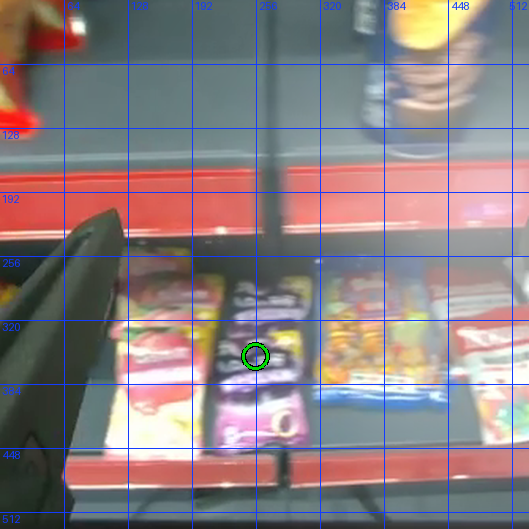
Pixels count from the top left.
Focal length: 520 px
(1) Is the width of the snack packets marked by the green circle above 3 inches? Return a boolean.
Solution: True
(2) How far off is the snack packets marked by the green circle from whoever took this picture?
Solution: Roughly 26.0 inches
